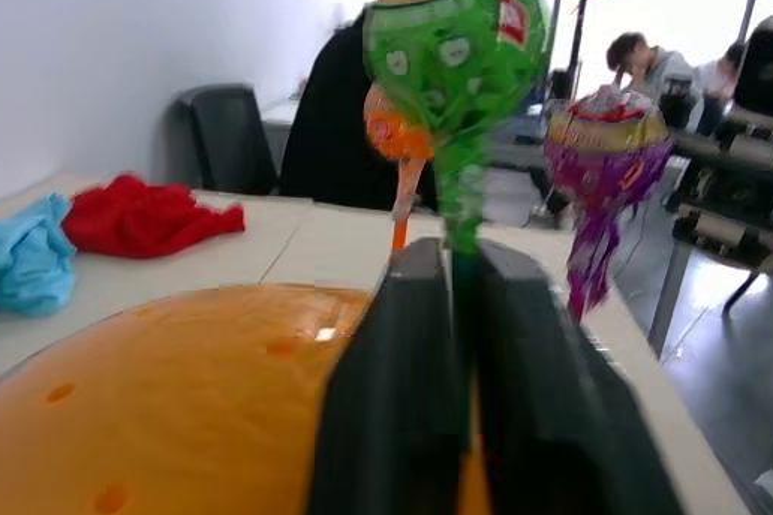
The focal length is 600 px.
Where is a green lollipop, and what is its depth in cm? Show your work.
Location: (456, 27)
Endpoints: (368, 61), (509, 114)
Apparent span = sqrt((509 - 368)^2 + (114 - 61)^2) = 151 px
Physical span ≈ 2.5 cm
Depth = focal length * physical span / apparent span = 600 * 2.5 / 151 = 9.9 cm
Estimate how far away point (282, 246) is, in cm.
74.5
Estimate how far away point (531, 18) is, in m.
0.10
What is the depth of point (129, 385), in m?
0.11
